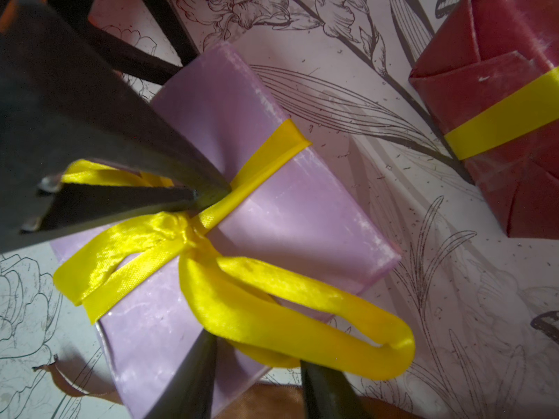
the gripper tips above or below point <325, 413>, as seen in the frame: above
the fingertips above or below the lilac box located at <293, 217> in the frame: below
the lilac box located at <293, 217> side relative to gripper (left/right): right
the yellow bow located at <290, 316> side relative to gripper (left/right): right
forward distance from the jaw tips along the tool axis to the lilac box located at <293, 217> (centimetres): 2.8
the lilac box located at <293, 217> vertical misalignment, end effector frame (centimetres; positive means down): -3.7
